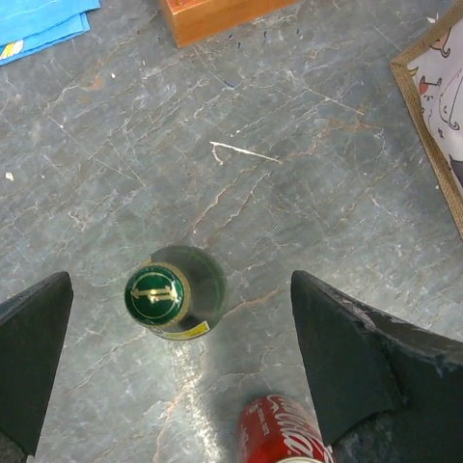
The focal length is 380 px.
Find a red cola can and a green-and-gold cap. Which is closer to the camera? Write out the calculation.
Red cola can: pixel (277, 433), depth ≈ 22.8 cm
Green-and-gold cap: pixel (156, 294), depth ≈ 15.4 cm
Depths: 15.4 < 22.8
Answer: green-and-gold cap
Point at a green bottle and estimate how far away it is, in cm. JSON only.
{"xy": [176, 293], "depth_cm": 15.4}
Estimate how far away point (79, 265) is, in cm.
35.1
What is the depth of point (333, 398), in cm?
10.6
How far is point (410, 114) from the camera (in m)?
0.344
